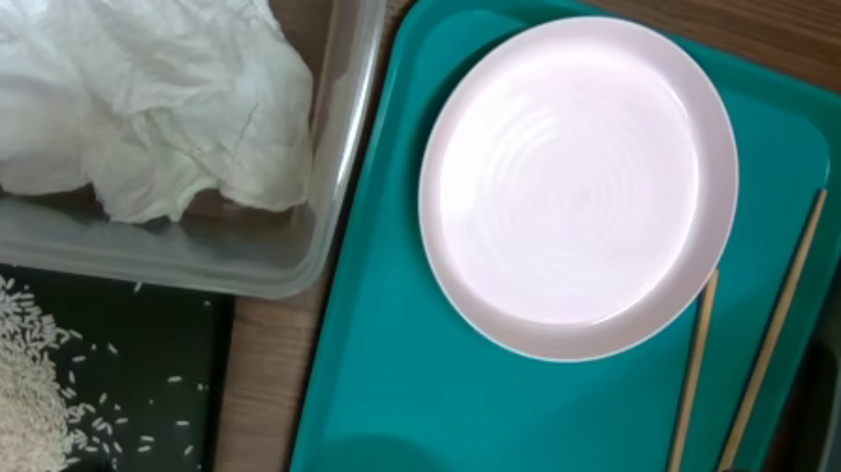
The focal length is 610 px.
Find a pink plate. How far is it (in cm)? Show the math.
Pixel: (578, 187)
Edges: (578, 19), (578, 360)
Apparent size = 360 - 19 = 341 px
True size: about 18.6 cm
Distance = focal length * true size / apparent size = 610 * 18.6 / 341 = 33.3 cm
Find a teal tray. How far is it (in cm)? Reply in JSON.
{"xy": [482, 437], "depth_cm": 37.4}
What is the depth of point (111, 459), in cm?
33.3
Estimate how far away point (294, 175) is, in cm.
31.0
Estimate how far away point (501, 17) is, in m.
0.323
